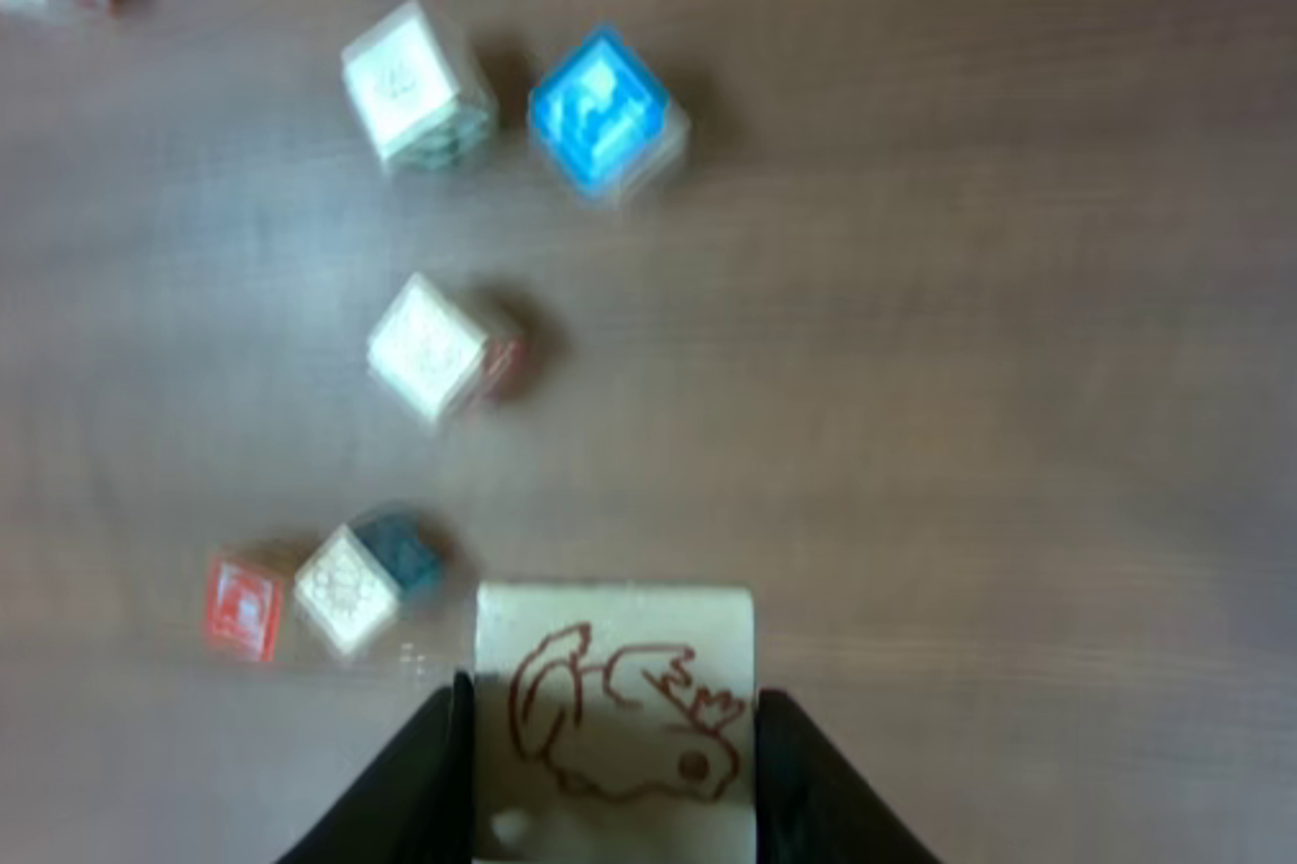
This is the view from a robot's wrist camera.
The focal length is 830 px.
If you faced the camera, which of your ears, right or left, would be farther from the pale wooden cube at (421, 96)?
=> left
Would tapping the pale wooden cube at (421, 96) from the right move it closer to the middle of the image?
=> no
